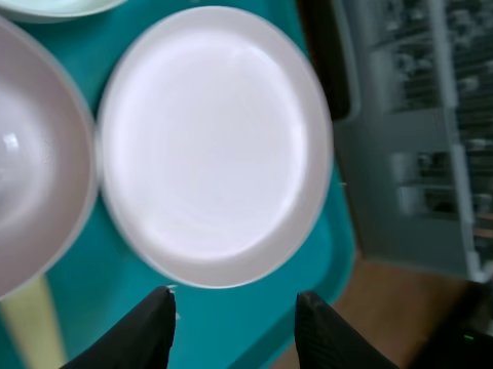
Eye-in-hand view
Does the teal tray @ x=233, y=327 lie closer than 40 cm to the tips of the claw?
Yes.
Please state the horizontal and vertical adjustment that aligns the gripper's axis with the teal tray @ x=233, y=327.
Left: 0.2 cm and down: 14.2 cm.
